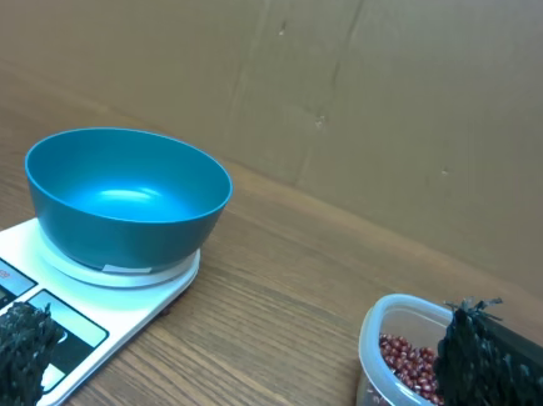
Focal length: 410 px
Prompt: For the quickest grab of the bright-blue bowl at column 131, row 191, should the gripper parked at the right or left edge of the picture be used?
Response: left

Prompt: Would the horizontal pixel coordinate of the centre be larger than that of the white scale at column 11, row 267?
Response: yes

